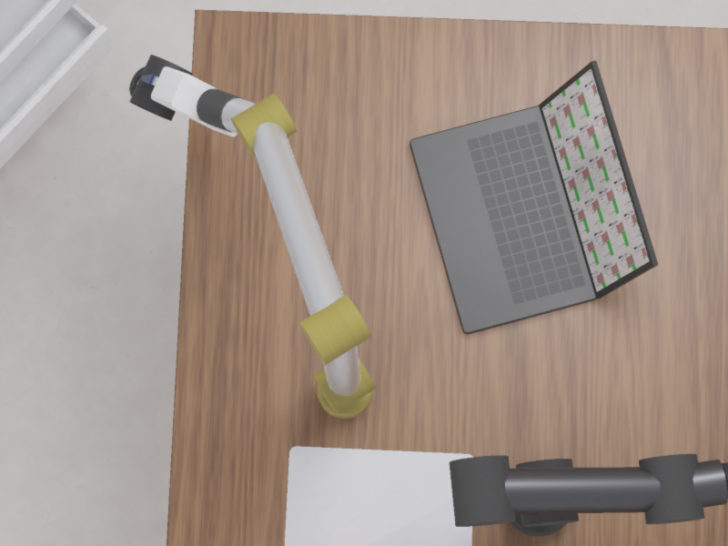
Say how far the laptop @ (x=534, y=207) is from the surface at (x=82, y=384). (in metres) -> 1.10 metres
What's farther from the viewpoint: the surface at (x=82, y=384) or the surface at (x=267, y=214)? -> the surface at (x=82, y=384)
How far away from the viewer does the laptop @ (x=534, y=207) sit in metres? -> 3.13 metres
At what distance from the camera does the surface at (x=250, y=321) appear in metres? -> 3.11 metres
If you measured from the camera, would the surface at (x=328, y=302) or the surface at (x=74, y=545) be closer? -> the surface at (x=328, y=302)
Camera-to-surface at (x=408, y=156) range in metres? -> 3.16 metres
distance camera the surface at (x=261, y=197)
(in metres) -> 3.15 metres
